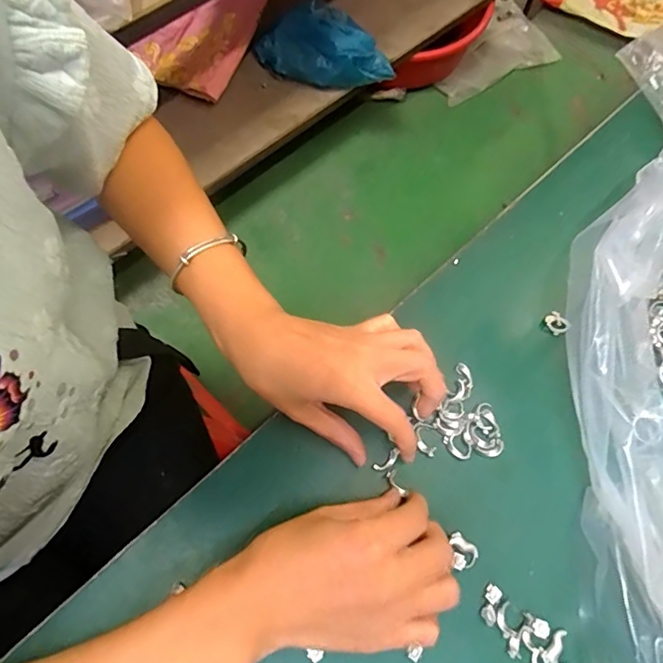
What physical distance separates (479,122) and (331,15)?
19.05 inches

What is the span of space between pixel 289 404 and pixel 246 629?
0.118 meters

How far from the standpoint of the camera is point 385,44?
1.147 meters

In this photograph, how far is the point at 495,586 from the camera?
31.3cm

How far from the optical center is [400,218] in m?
1.251

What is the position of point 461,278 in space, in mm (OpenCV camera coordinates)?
(110, -45, 422)

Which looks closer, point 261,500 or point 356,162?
point 261,500

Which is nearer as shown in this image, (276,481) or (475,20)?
(276,481)

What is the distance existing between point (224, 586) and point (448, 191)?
1163mm

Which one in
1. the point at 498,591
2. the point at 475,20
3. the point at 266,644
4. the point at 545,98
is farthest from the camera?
the point at 545,98

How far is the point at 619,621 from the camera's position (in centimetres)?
30.1

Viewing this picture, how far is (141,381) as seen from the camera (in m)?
0.461

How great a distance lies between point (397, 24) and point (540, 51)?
459 millimetres

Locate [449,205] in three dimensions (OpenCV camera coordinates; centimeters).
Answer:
(29.6, -31.9, 124.3)

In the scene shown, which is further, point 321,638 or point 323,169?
point 323,169

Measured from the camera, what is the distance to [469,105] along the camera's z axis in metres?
1.292

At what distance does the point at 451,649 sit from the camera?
0.302m

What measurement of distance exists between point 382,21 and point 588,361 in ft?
3.762

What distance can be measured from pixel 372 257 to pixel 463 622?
3.198ft

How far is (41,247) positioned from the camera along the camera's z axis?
0.243m

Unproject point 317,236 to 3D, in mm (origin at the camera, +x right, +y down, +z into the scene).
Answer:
(-35, -237, 1225)

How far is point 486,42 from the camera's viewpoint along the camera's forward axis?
53.76 inches

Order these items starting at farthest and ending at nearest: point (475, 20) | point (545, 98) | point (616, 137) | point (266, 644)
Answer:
point (545, 98)
point (475, 20)
point (616, 137)
point (266, 644)
